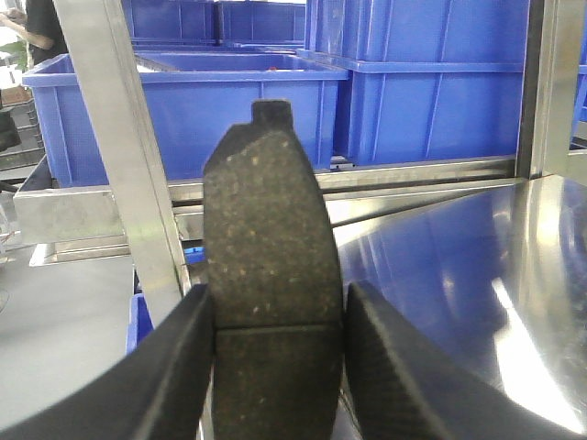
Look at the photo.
1. How far is pixel (200, 43) from me, looking through this camera?
Options: 0.952 m | 1.450 m
1.450 m
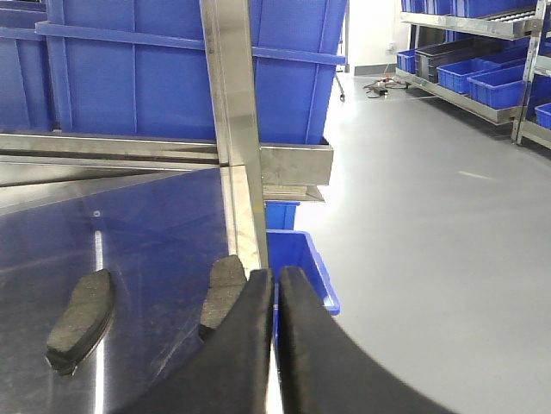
2. How far is pixel (395, 235) from me, looking through this camera?
Options: 1.956 m | 2.974 m | 6.876 m | 4.522 m
1.956 m
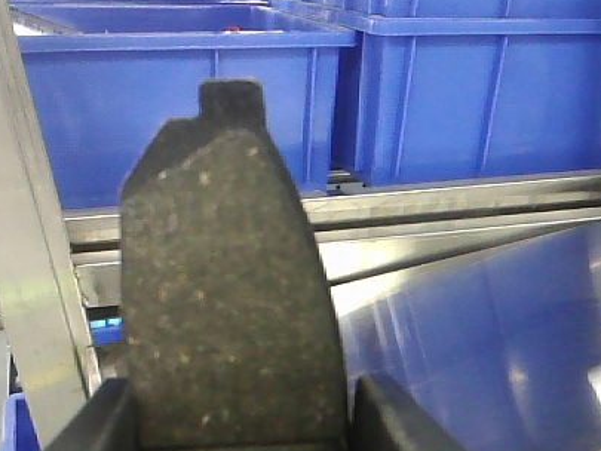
3. How far is pixel (28, 100) from me, looking through this camera?
Options: 0.524 m | 0.214 m | 0.335 m
0.524 m
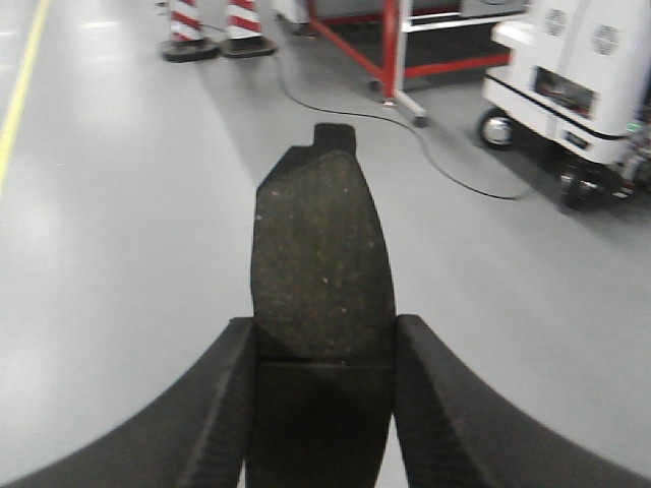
4. How far is pixel (632, 182) from me, looking through this camera?
Options: 1.121 m | 1.777 m
1.777 m
